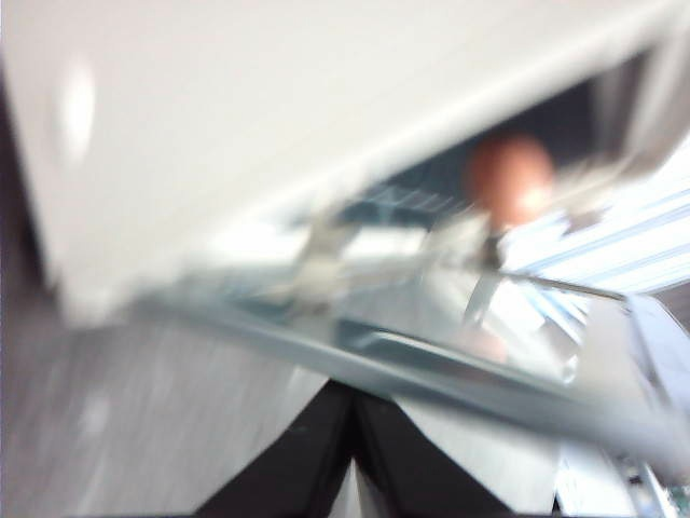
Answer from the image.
Ranking the spot at pixel <362, 72> and the spot at pixel <217, 369> by distance from the camera, which comes out farther?
spot at pixel <217, 369>
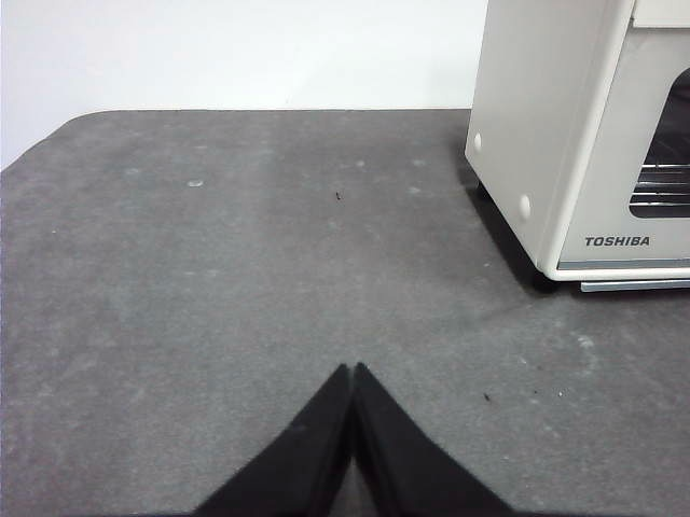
Ranking the spot at pixel <440, 280> and the spot at pixel <276, 186> by distance from the camera, which comes out farther?
spot at pixel <276, 186>
